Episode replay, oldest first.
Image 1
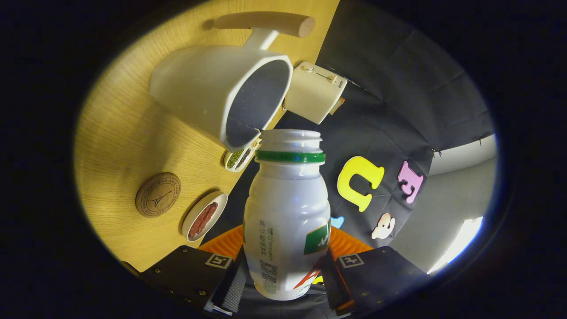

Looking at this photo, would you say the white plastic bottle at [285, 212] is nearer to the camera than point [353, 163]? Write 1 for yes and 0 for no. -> 1
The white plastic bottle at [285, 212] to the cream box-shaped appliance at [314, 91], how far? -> 0.354 m
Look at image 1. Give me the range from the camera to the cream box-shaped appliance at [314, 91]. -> 0.317 m
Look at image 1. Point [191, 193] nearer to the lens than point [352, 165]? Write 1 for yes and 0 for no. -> 1
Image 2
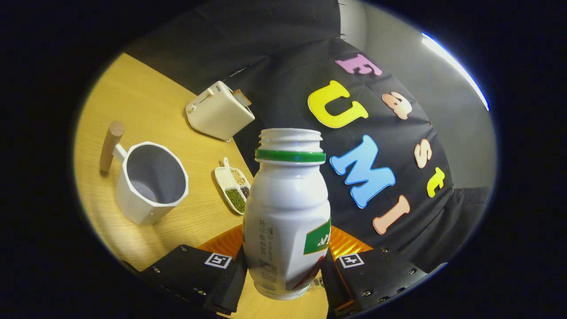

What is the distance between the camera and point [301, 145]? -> 0.075 m
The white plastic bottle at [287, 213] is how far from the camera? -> 0.068 m
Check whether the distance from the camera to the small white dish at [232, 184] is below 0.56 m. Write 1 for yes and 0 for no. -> 1
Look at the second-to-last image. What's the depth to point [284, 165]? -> 0.073 m
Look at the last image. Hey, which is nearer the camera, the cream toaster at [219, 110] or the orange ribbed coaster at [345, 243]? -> the orange ribbed coaster
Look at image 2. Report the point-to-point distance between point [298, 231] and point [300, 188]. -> 0.026 m
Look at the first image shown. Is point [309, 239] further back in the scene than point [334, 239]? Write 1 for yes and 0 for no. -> 0
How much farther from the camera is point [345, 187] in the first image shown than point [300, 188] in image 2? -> 0.615 m
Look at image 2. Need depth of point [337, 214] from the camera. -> 0.638 m
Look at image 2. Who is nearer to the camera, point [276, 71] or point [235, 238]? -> point [235, 238]
